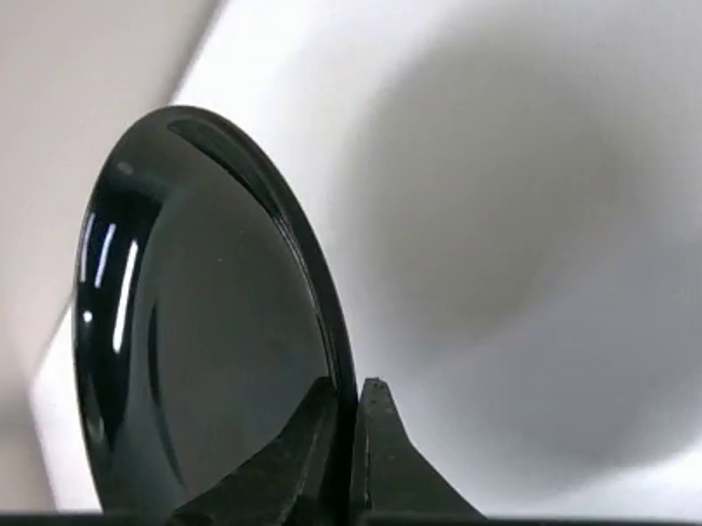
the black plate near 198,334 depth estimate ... 20.5 cm
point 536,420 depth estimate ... 21.1 cm
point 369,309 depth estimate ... 27.3 cm
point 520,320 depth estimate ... 21.3 cm
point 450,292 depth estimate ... 23.7 cm
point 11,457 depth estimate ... 77.5 cm
